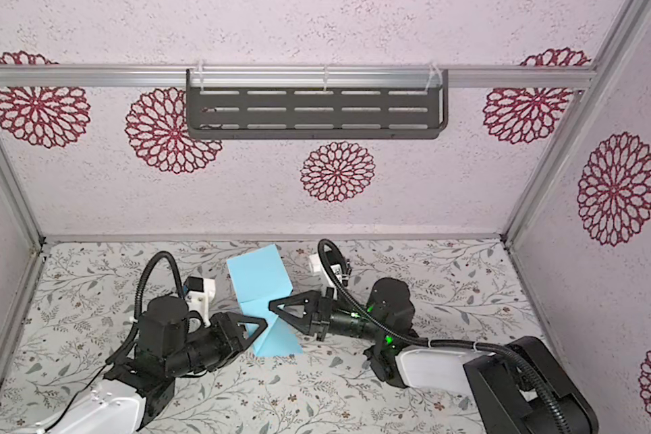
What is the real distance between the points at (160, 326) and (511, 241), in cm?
100.3
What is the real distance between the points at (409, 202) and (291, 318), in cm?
57.9
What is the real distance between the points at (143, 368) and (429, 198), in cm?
84.0
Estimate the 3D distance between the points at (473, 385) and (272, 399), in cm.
46.9
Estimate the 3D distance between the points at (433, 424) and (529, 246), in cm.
58.3
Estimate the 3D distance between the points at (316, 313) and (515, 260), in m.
0.75
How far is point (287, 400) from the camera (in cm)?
96.3
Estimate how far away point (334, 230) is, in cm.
127.7
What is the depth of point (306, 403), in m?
0.96
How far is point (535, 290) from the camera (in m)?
1.21
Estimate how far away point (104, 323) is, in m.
1.08
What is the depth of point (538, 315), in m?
1.16
